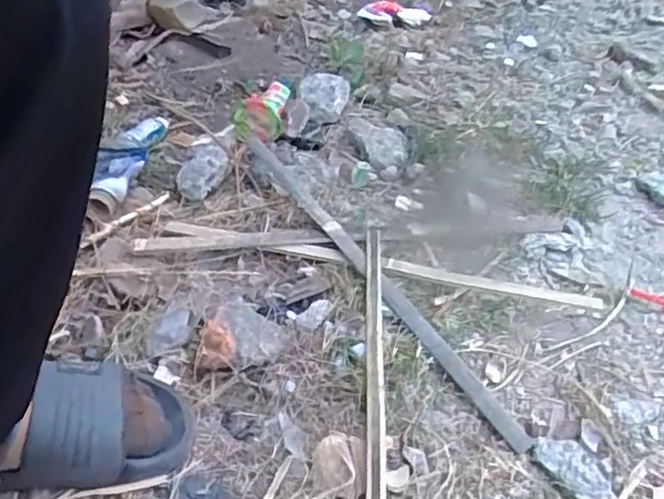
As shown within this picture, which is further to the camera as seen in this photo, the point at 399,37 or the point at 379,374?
the point at 399,37

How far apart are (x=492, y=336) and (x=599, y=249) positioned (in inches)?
8.76

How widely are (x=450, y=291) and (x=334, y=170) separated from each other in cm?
27.4

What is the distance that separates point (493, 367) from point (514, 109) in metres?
0.532

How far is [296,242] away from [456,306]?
0.197 metres

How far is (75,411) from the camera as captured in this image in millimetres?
487

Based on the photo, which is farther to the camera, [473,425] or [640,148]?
[640,148]

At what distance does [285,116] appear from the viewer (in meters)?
0.897

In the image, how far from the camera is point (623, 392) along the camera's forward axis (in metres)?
0.604

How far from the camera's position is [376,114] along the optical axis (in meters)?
0.929

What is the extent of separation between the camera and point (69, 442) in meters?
0.474

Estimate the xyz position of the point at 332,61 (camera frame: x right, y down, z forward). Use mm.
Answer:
(1, -333, 1068)

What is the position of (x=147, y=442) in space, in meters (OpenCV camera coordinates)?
(-0.153, 0.159, 0.498)

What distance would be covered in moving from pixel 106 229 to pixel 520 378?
502mm

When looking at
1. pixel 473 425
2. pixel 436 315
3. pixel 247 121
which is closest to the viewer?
pixel 473 425

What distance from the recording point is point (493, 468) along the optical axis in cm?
52.8

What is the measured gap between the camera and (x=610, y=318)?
2.193 feet

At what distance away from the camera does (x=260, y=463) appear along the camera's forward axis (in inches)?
20.58

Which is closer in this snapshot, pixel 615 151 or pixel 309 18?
pixel 615 151

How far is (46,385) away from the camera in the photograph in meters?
0.493

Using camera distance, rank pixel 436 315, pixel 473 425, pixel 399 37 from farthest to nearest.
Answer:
1. pixel 399 37
2. pixel 436 315
3. pixel 473 425

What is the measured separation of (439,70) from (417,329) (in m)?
0.627

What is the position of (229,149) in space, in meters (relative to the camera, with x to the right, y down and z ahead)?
(-0.149, -0.146, 0.876)
